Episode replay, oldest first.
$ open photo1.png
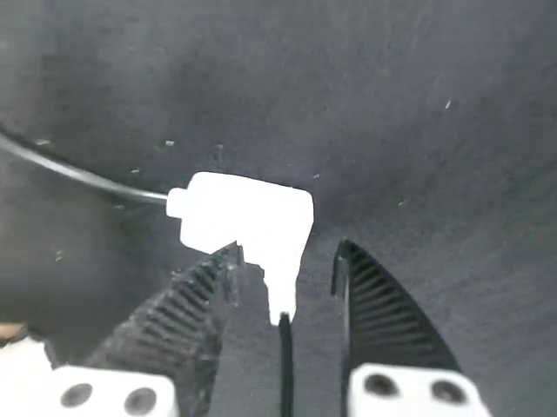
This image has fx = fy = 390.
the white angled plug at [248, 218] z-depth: 14.8 cm
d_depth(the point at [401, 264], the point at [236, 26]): 4.7 cm
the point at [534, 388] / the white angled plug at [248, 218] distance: 19.6 cm
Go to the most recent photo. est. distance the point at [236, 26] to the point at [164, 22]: 2.5 cm
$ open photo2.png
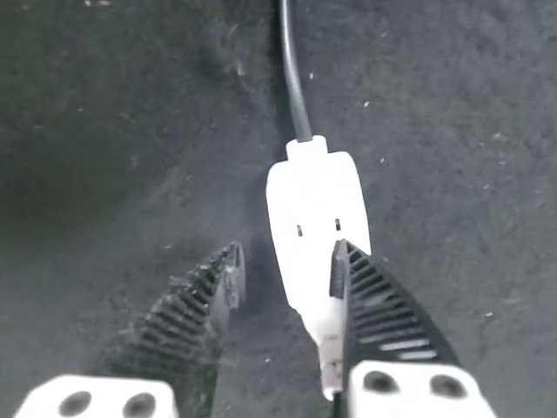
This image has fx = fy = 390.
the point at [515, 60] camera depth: 11.9 cm
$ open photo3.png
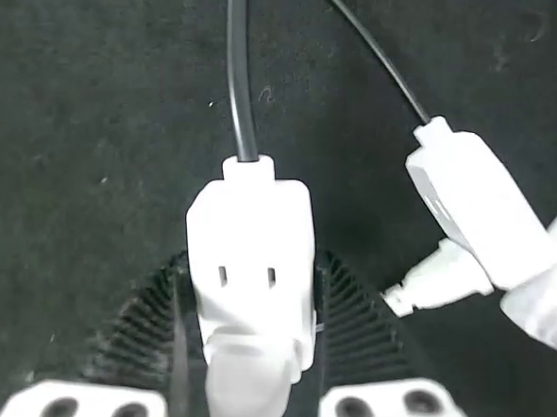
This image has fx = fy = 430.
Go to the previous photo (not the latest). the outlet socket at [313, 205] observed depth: 11.9 cm
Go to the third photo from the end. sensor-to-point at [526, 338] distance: 20.1 cm
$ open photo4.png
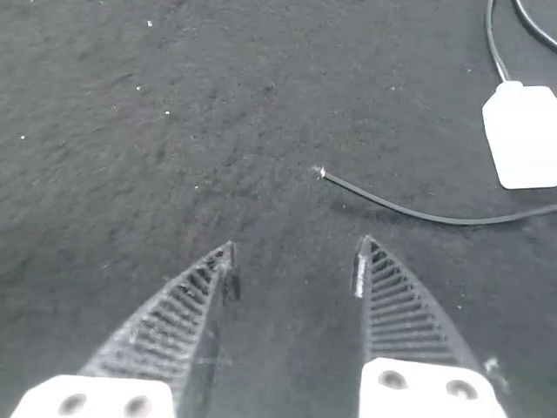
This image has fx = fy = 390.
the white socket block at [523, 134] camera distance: 19.4 cm
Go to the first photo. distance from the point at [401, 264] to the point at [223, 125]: 10.2 cm
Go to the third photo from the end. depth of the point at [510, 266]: 15.1 cm
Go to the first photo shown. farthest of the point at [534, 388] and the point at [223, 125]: The point at [534, 388]
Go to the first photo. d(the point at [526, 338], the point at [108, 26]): 23.5 cm
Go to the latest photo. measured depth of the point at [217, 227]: 18.4 cm
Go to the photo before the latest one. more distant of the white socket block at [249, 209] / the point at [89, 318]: The point at [89, 318]
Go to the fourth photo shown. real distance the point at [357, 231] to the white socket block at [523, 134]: 9.5 cm
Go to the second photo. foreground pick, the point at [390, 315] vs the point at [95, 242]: The point at [390, 315]
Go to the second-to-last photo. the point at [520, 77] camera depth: 14.5 cm
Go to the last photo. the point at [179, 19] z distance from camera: 23.0 cm
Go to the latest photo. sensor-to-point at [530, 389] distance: 16.2 cm
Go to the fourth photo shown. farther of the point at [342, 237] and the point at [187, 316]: The point at [342, 237]
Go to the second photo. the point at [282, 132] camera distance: 12.5 cm
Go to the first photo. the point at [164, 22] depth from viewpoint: 13.5 cm
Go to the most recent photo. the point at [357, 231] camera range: 18.5 cm
